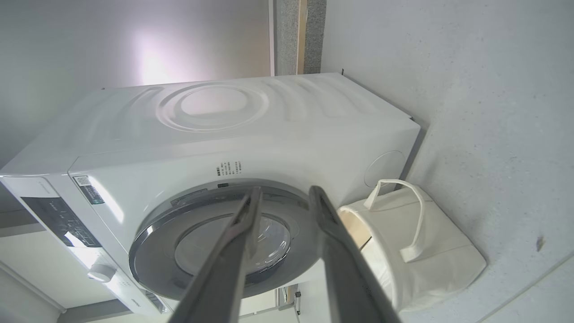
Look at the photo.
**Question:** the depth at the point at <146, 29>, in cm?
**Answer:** roughly 102.5 cm

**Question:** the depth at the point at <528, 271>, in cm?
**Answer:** roughly 34.0 cm

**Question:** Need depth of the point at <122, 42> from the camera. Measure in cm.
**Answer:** roughly 102.2 cm

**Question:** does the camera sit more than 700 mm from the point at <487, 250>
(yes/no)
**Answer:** no

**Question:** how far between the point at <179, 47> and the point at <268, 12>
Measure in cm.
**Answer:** roughly 49.1 cm

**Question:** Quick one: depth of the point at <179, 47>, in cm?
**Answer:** roughly 110.5 cm

